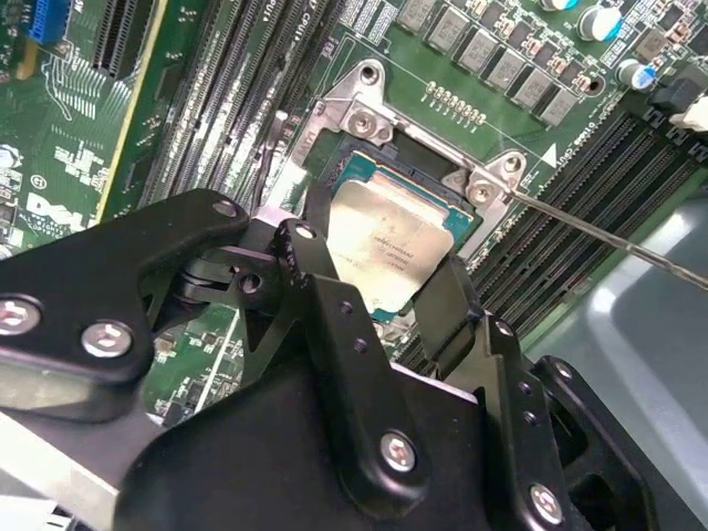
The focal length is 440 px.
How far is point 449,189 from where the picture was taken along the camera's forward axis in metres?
0.150

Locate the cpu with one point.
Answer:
(393, 237)

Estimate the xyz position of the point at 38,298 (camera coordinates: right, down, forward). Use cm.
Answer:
(-4.4, 0.5, 6.0)

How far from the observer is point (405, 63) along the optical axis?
0.433 feet

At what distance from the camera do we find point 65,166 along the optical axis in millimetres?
150

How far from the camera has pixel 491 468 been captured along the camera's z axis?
2.91 inches

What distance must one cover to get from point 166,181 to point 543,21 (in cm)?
12.9

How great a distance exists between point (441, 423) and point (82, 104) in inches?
5.62

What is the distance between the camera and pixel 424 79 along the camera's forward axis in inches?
5.29

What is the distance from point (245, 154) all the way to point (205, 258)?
60mm

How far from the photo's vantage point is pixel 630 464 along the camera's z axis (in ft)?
0.291

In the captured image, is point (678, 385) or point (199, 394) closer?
point (678, 385)

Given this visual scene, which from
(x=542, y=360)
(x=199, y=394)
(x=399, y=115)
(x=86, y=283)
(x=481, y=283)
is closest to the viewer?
(x=86, y=283)

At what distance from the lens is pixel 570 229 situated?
0.524 feet

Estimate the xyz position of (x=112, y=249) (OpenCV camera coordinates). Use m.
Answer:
(-0.042, -0.002, 0.076)

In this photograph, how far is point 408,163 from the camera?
147 mm

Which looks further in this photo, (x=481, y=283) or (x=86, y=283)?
(x=481, y=283)

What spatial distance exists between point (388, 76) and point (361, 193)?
0.120ft
